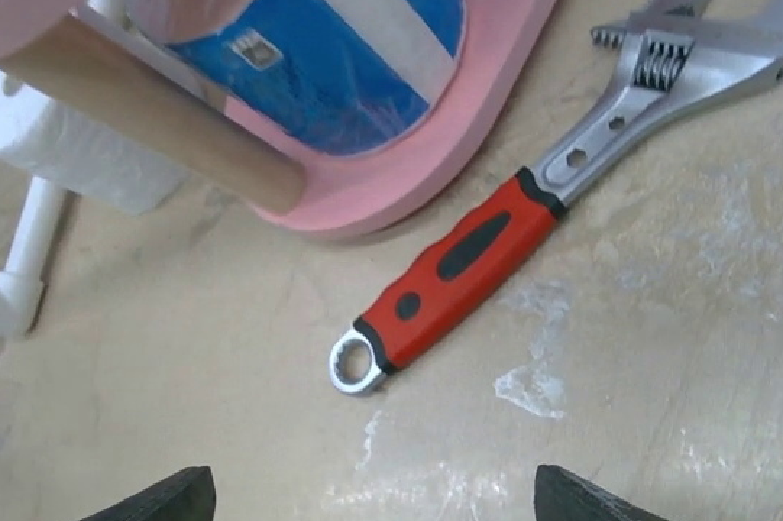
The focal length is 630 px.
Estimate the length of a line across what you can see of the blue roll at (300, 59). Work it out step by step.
True size ≈ 11.5 cm
Edges: (184, 59), (456, 59)
Size in pixels = 456 − 184 = 272 px
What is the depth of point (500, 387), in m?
0.271
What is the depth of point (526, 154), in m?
0.290
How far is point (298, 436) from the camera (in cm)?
32.4
